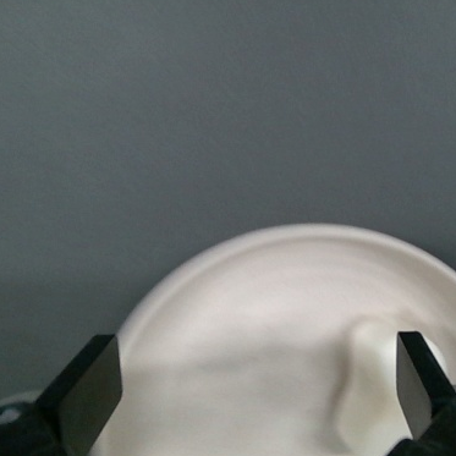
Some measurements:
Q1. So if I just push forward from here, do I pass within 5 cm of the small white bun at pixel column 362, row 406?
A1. No.

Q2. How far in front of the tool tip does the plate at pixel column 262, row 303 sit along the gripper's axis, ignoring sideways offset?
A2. About 6.4 cm.

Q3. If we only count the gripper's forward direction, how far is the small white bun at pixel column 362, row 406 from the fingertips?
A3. About 6.2 cm.

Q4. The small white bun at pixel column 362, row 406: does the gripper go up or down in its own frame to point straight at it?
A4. Down.

